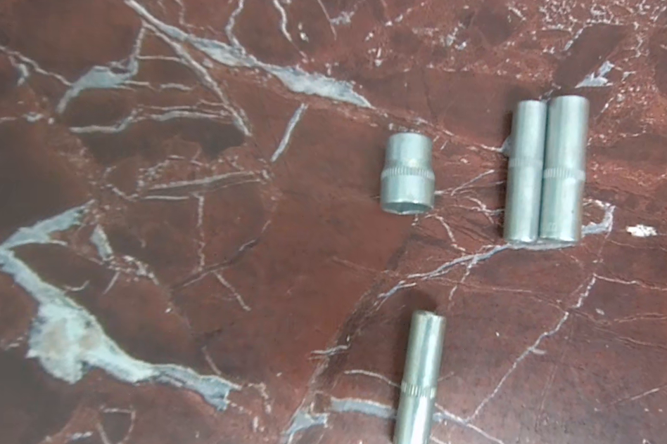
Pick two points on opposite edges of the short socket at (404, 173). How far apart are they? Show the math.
Actual span ≈ 1.7 cm
Endpoints: (381, 173), (433, 173)
Span in pixels = 433 - 381 = 52 px
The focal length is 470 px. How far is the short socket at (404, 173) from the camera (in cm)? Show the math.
Distance from the camera = focal length * actual span / span in pixels = 470 * 1.7 / 52 = 15.4 cm
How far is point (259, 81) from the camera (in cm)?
16.5
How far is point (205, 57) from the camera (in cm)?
16.4
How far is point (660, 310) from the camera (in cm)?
17.7
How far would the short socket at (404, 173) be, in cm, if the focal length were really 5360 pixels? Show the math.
Distance from the camera = focal length * actual span / span in pixels = 5360 * 1.7 / 52 = 175.2 cm
